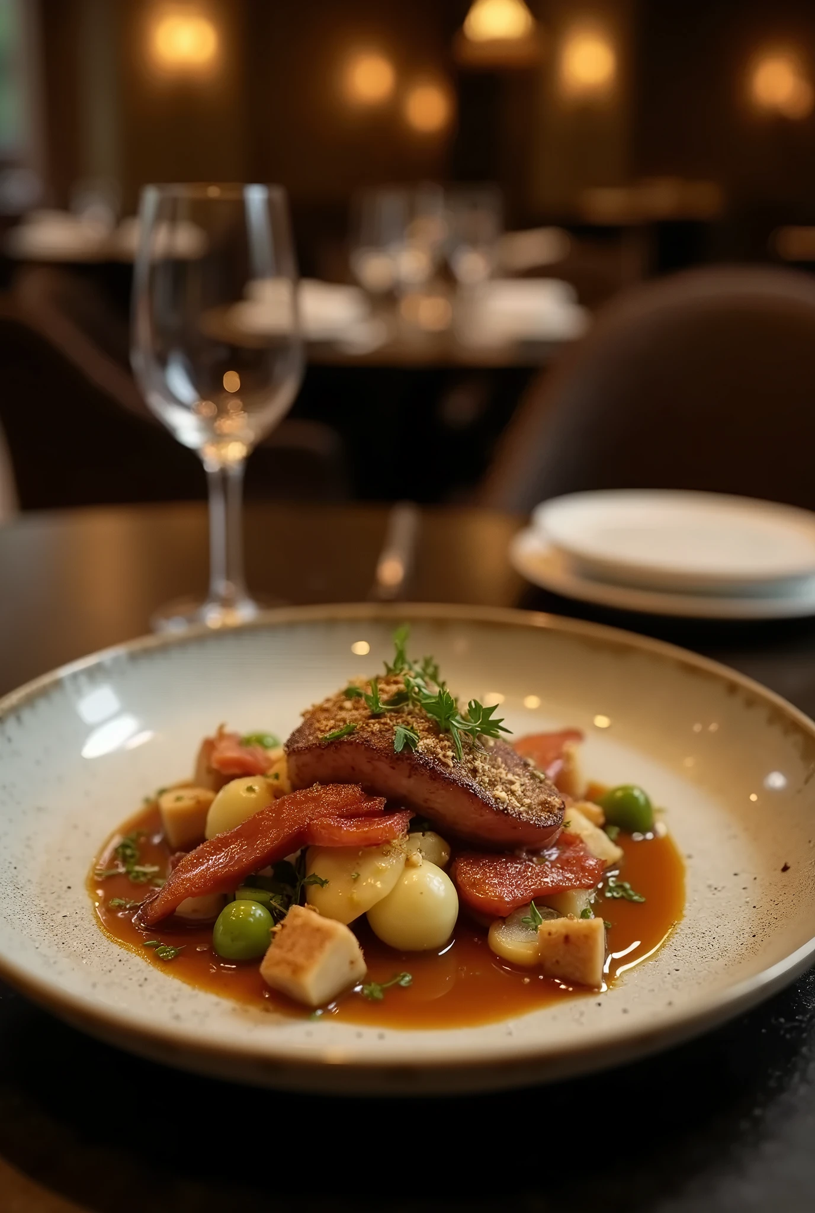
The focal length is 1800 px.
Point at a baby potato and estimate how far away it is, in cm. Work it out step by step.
Position in the image: (352, 877)
Edge pixels: (306, 897), (405, 854)
Span in pixels = √((405 − 306)² + (897 − 854)²) = 108 px
Physical span ≈ 3.4 cm
Distance from the camera = focal length × physical span / span in pixels = 1800 × 3.4 / 108 = 56.7 cm
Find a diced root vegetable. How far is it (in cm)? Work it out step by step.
Position in the image: (312, 957)
Edge pixels: (267, 952), (365, 966)
Span in pixels = √((365 − 267)² + (966 − 952)²) = 99 px
Physical span ≈ 2.9 cm
Distance from the camera = focal length × physical span / span in pixels = 1800 × 2.9 / 99 = 52.7 cm
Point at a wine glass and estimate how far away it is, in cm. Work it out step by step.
Position in the image: (215, 352)
Edge pixels: (215, 185), (218, 625)
Span in pixels = √((218 − 215)² + (625 − 185)²) = 440 px
Physical span ≈ 20.9 cm
Distance from the camera = focal length × physical span / span in pixels = 1800 × 20.9 / 440 = 85.5 cm
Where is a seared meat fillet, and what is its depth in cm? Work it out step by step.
Position in the image: (427, 773)
Edge pixels: (301, 727), (561, 821)
Span in pixels = √((561 − 301)² + (821 − 727)²) = 276 px
Physical span ≈ 9.2 cm
Distance from the camera = focal length × physical span / span in pixels = 1800 × 9.2 / 276 = 60.0 cm
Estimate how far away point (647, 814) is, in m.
0.653
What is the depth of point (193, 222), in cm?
83.1
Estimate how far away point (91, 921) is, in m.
0.571
